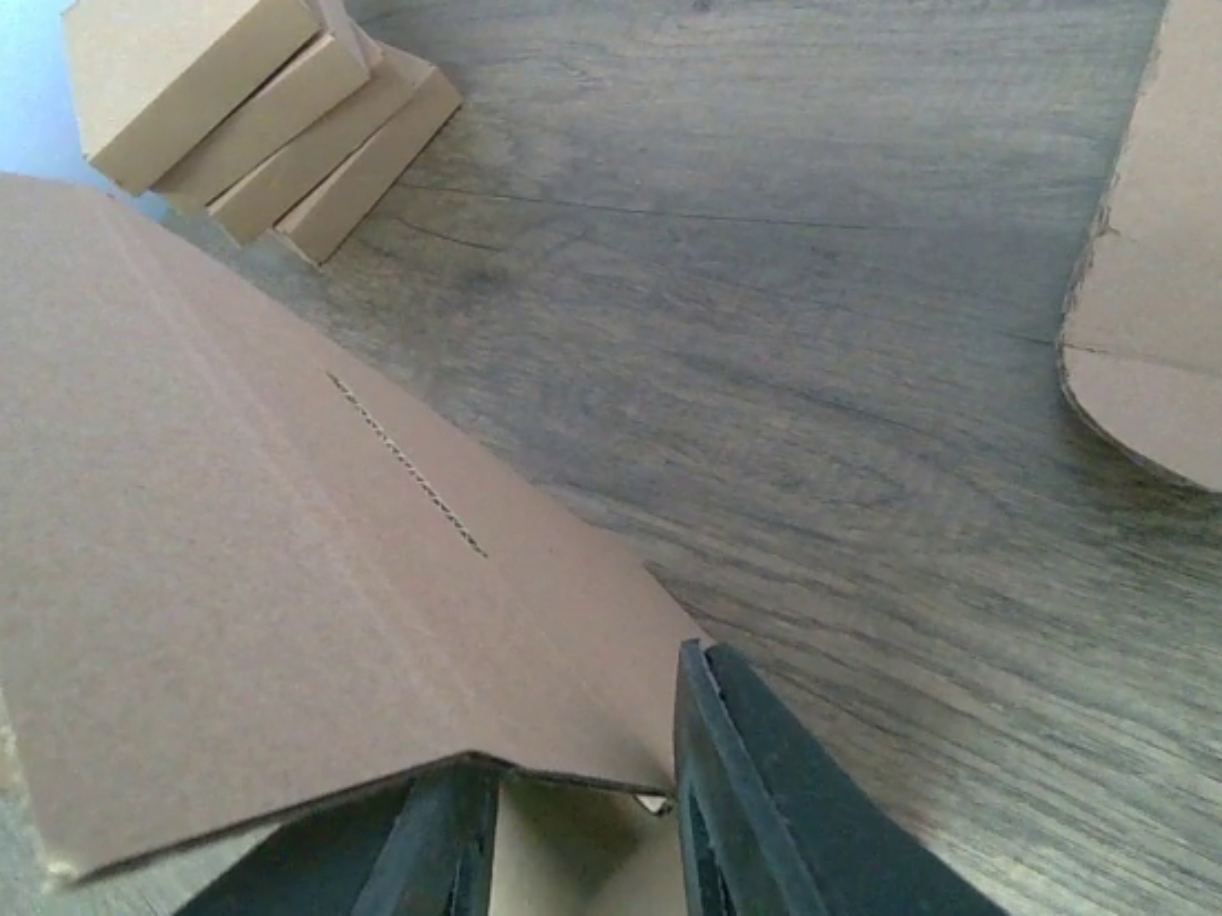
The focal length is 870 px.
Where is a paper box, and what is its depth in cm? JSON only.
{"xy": [253, 205], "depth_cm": 48.3}
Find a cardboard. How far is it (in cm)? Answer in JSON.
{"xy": [194, 16], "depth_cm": 44.1}
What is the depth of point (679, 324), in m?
0.372
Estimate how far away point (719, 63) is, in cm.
43.7
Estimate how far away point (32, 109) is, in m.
0.623
